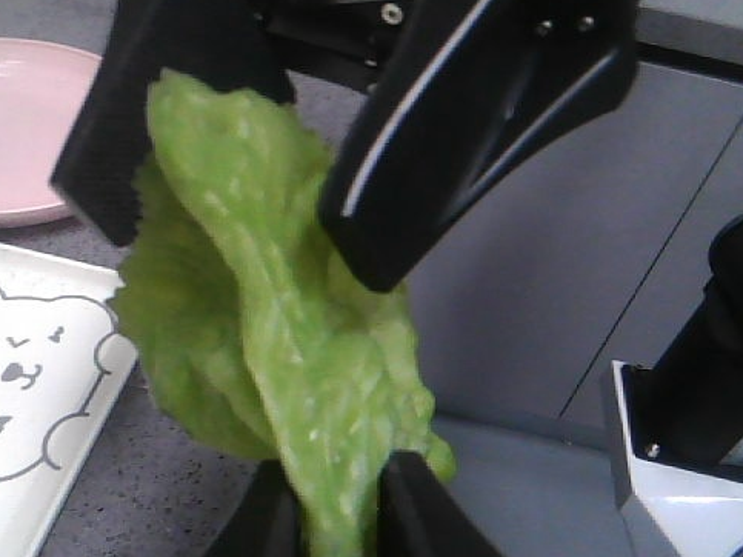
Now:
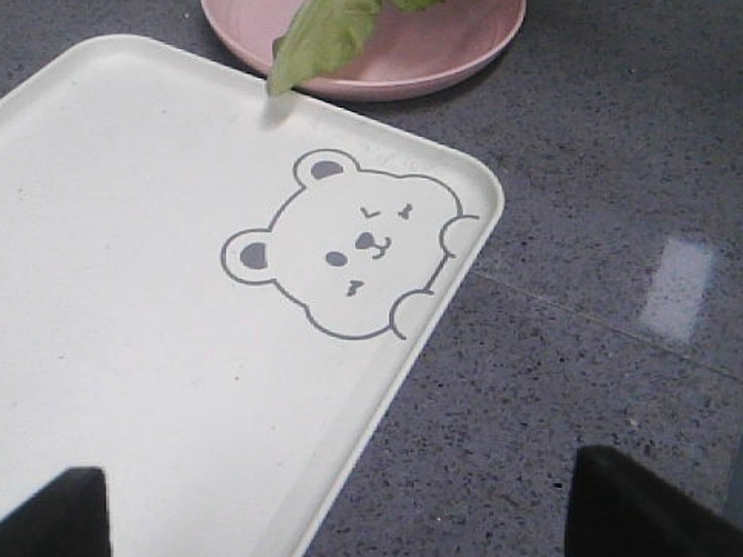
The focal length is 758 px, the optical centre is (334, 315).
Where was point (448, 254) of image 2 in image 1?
[104, 372]
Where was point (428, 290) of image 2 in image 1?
[84, 412]
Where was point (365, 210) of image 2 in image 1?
[12, 339]
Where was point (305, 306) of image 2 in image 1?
out of view
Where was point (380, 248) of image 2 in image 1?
[30, 377]
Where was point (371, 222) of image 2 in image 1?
[19, 351]
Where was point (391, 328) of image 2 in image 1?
[44, 460]
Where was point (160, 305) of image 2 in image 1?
out of view
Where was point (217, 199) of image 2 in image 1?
out of view
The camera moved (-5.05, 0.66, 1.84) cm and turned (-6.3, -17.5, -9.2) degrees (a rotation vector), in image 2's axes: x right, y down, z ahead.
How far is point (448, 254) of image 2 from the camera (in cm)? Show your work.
Match in image 1: (104, 372)
Lens distortion: small
Without the rotation = (104, 372) rotated by (6.3, 17.5, 9.2) degrees = (342, 270)
Parallax in x = 342 − 448 = -106 px
Pixels from centre = 342 − 334 = 8 px
Depth = (focal length × move right − pixels from centre × move ahead) / parallax = (758 × (-5.05) − 8 × 1.84) / (-106) = (-3827.9 − 14.72) / (-106) = -3842.62 / (-106) = 36.3 cm
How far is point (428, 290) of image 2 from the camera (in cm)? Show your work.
Match in image 1: (84, 412)
Lens distortion: small
Without the rotation = (84, 412) rotated by (6.3, 17.5, 9.2) degrees = (319, 304)
Parallax in x = 319 − 428 = -109 px
Pixels from centre = 319 − 334 = -15 px
Depth = (focal length × move right − pixels from centre × move ahead) / parallax = (758 × (-5.05) − (-15) × 1.84) / (-109) = (-3827.9 − (-27.6)) / (-109) = -3800.3 / (-109) = 34.9 cm
